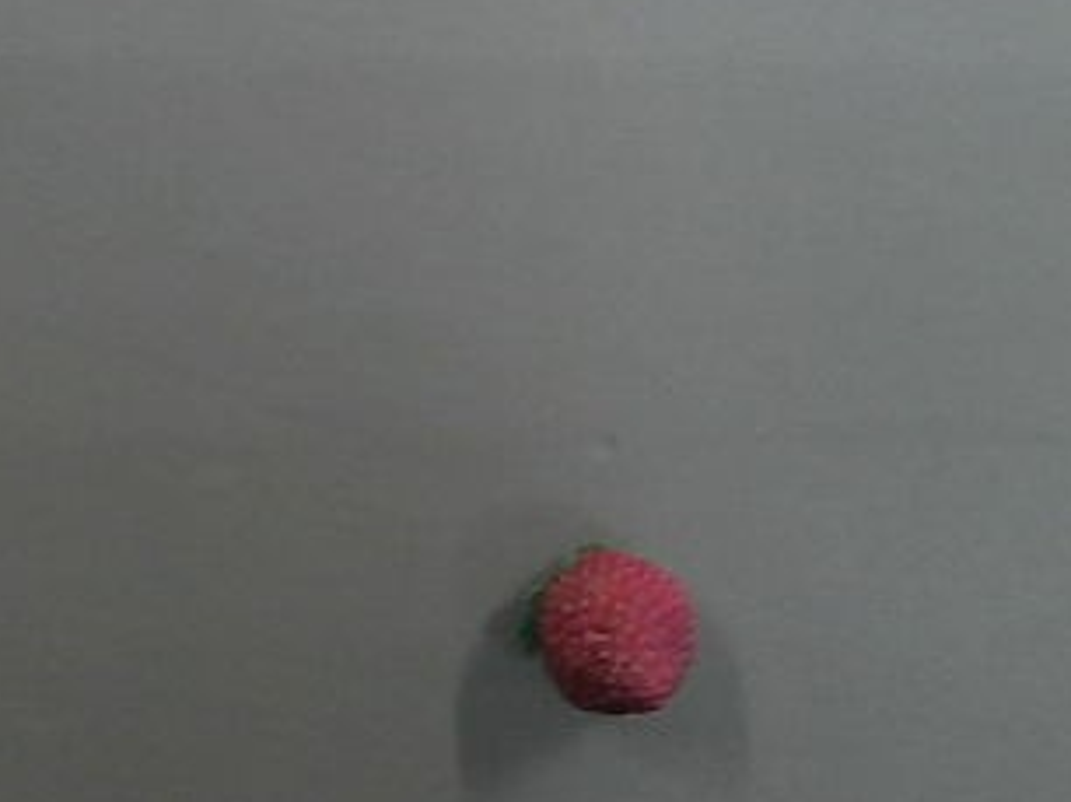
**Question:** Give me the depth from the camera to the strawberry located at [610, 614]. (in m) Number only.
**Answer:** 0.304

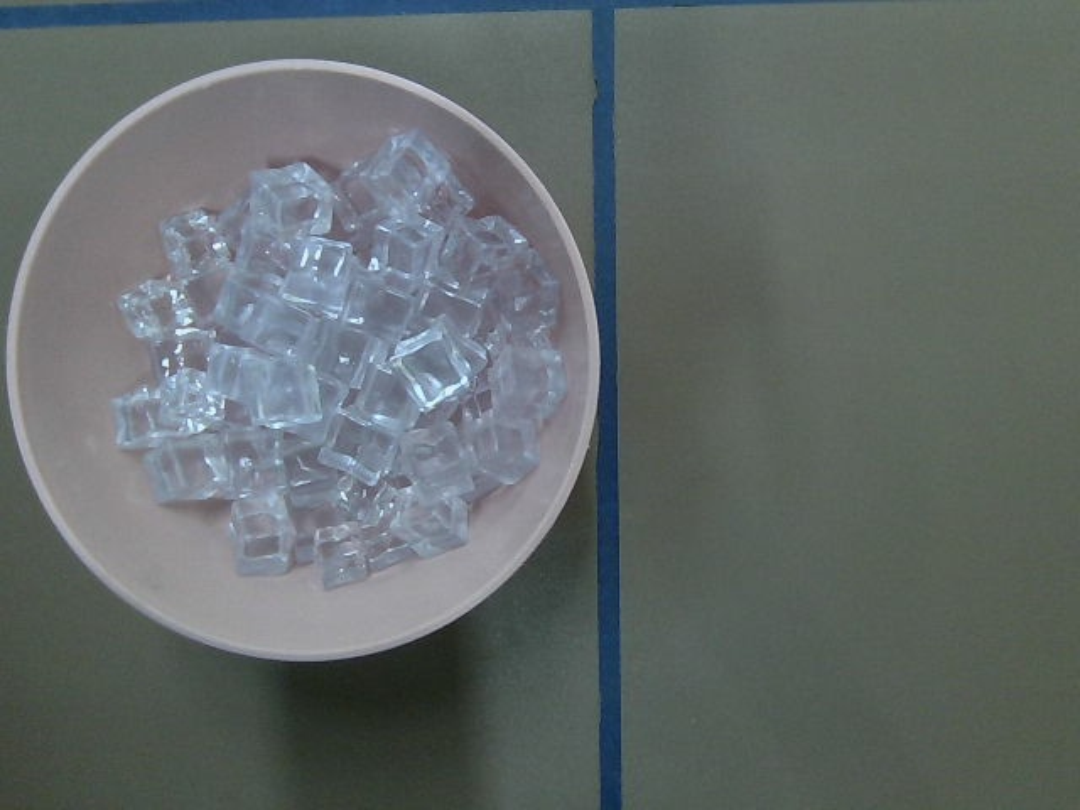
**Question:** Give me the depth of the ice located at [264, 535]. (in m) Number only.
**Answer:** 0.313

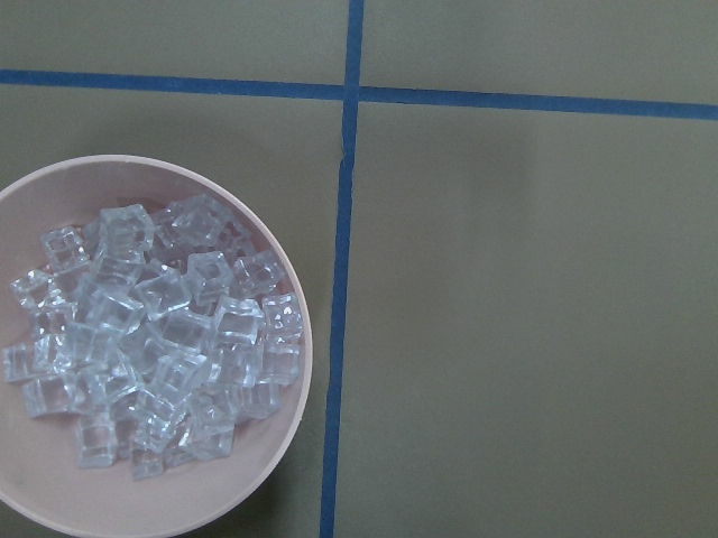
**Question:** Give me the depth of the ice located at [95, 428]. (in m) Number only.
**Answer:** 0.319

